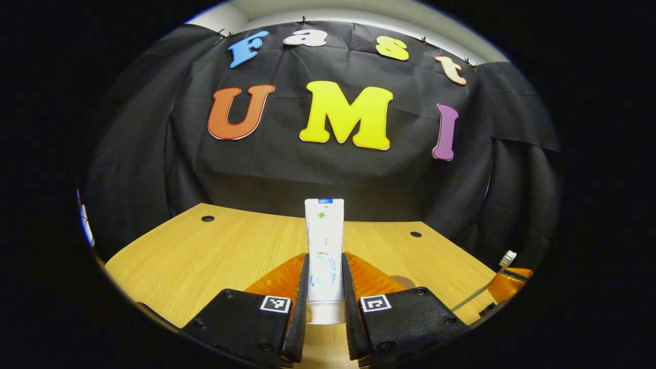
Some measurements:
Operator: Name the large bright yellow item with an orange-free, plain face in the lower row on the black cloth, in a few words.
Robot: A letter M
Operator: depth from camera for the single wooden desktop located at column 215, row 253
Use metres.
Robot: Approximately 0.302 m.
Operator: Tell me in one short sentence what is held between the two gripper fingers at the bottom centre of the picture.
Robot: It is a white tube standing upright, like a toothpaste tube.
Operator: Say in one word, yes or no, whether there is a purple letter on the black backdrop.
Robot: Yes
